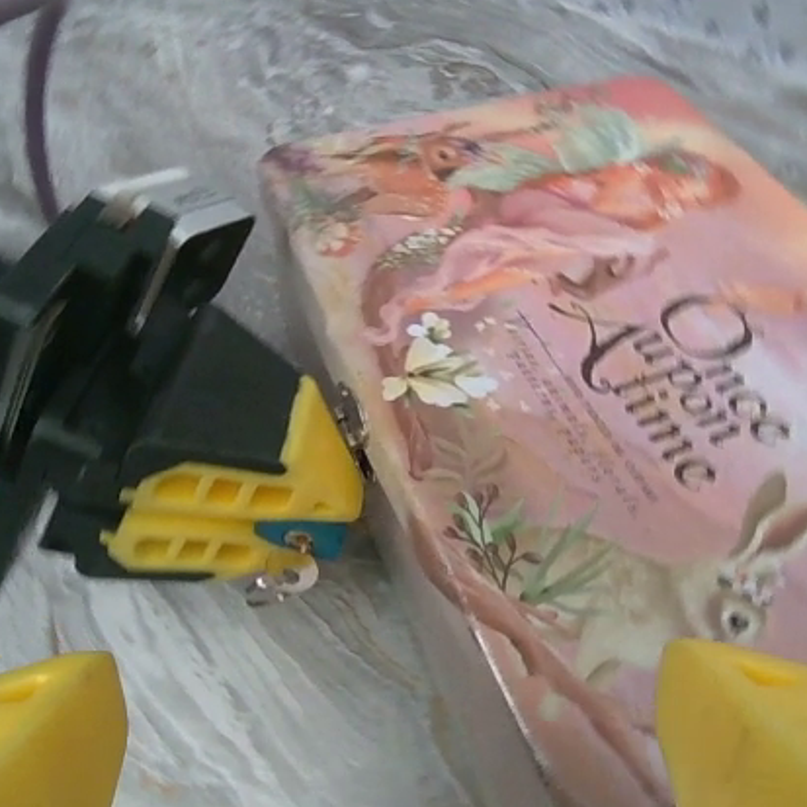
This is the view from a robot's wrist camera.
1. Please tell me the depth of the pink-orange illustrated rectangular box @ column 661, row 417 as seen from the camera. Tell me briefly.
I'd say 20.8 cm.
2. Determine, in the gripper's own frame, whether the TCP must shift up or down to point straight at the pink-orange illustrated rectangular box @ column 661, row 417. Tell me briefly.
Move the gripper down.
